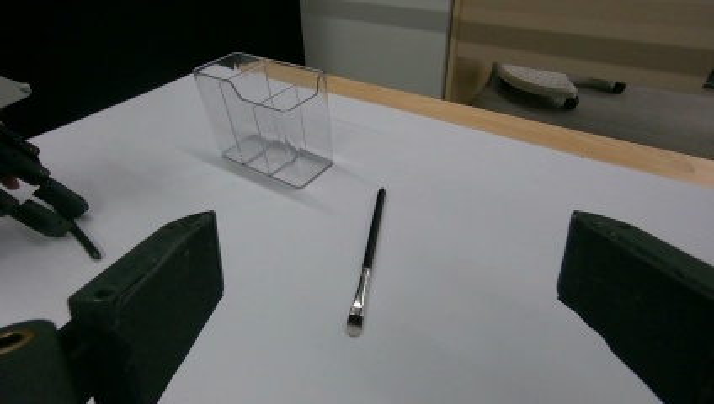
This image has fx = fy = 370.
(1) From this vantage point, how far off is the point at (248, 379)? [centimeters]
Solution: The camera is 22.4 centimeters from the point at (248, 379).
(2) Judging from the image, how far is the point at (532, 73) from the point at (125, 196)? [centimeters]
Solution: Just about 191.1 centimeters.
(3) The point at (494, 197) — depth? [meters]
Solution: Around 0.342 meters.
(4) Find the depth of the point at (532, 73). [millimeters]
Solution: 1798 millimeters or so.
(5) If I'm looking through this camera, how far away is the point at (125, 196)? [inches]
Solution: Around 14.7 inches.
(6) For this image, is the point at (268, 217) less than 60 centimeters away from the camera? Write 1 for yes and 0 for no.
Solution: 1
